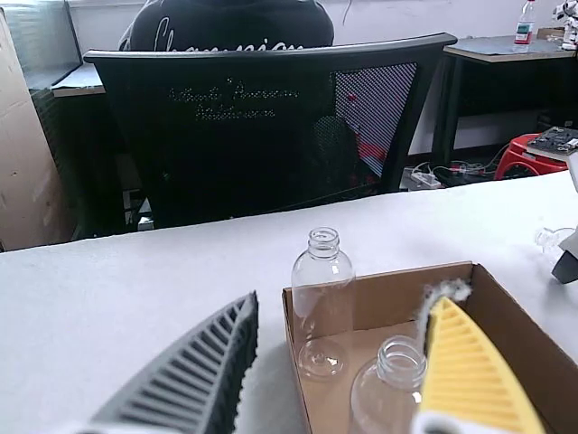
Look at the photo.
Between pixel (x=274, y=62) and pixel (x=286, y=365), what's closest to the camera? pixel (x=286, y=365)
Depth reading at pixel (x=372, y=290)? 14.1 inches
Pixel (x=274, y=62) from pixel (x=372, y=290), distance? 14.5 inches
